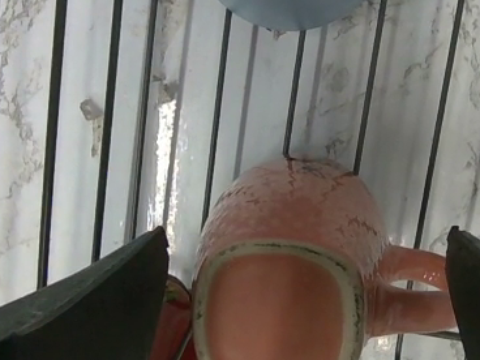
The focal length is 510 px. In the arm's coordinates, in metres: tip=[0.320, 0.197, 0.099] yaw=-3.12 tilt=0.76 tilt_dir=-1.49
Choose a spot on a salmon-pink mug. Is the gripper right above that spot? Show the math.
Salmon-pink mug: at (298, 262)
Spot straight below the gripper: (305, 244)
Error right in the picture ≈ 0.000 m
Error up in the picture ≈ 0.002 m
Picture right, in the arm's axes = (cos(yaw), sin(yaw)) = (cos(-3.12), sin(-3.12)) = (-1.000, -0.022)
Picture up, in the arm's axes = (-sin(yaw), cos(yaw)) = (0.022, -1.000)
Move = error right × picture right + error up × picture up = 0.000 × (-1.000, -0.022) + 0.002 × (0.022, -1.000) = (0.000, -0.002) m
Target = tip + move = (0.320, 0.197) + (0.000, -0.002) = (0.320, 0.195) m
Distance to move = √(0.000² + (-0.002)²) = 0.002 m
Lined up (within 0.02 m)? 0.002 < 0.02, so yes
